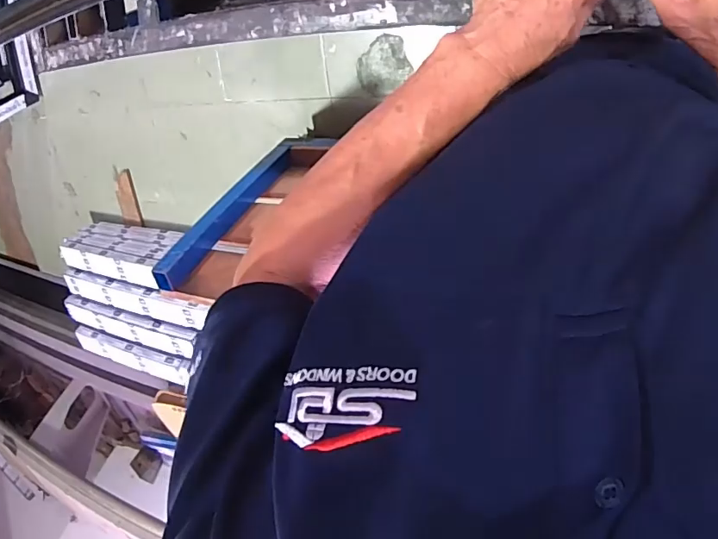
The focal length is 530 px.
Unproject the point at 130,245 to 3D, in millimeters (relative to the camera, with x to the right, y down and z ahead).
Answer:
(-968, -55, 2078)

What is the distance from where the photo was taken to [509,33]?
320 mm

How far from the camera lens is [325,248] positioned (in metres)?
0.37

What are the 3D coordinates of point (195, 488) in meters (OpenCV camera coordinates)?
(-0.087, 0.107, 0.238)

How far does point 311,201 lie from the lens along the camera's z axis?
1.232ft

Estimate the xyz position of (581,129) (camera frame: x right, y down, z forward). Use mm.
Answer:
(128, -81, 281)

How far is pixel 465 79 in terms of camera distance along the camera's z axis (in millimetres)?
337

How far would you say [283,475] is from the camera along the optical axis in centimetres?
20.3

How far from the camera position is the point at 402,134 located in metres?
0.35

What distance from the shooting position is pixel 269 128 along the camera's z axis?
1.69 meters

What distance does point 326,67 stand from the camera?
147.1 cm

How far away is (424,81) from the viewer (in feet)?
1.13
